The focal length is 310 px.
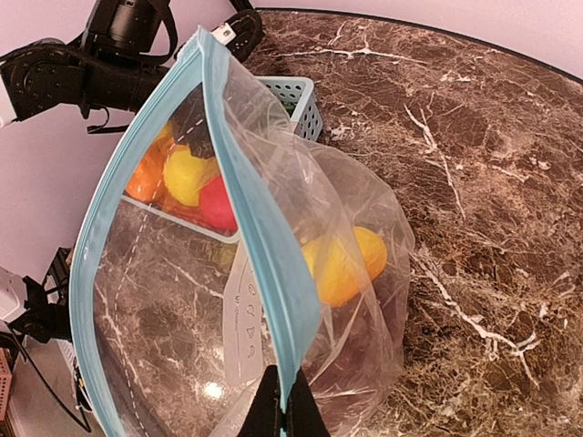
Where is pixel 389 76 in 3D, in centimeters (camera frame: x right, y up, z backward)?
(15.1, 20.3, -39.5)

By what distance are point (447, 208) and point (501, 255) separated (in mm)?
78

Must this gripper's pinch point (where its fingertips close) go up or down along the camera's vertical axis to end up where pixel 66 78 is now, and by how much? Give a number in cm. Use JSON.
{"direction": "up", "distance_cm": 17.5}

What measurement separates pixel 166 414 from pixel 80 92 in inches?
15.68

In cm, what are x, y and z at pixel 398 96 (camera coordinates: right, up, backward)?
(15.4, 16.5, -37.7)

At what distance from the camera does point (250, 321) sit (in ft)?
1.129

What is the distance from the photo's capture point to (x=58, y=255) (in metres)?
0.578

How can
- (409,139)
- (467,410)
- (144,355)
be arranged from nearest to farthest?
(467,410)
(409,139)
(144,355)

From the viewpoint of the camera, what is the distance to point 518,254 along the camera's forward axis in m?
0.256

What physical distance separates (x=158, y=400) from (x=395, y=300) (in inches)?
13.20

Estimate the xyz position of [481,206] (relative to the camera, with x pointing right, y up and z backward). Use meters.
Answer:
(0.213, 0.014, -0.289)

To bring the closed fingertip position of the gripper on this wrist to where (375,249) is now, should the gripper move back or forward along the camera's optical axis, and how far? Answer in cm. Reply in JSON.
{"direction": "forward", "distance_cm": 17.0}

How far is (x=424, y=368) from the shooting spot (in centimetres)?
25.9

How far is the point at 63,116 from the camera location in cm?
47.9

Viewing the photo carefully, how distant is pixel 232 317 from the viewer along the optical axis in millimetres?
357

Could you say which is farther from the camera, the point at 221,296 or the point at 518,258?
the point at 221,296

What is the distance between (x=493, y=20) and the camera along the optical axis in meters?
0.322

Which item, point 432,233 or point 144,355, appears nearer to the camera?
point 432,233

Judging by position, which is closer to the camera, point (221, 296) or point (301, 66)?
point (221, 296)

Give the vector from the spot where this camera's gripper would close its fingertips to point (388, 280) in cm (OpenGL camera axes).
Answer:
(10.3, -0.8, -19.7)

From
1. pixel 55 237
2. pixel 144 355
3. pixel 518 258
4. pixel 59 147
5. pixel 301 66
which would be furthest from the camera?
pixel 55 237

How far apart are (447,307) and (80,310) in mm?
301

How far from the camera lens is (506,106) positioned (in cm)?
30.8

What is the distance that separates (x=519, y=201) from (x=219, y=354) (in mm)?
388

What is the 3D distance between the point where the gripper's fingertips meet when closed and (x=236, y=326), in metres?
0.273

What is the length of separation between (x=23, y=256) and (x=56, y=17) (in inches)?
19.59

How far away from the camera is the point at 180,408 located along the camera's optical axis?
34.0 centimetres
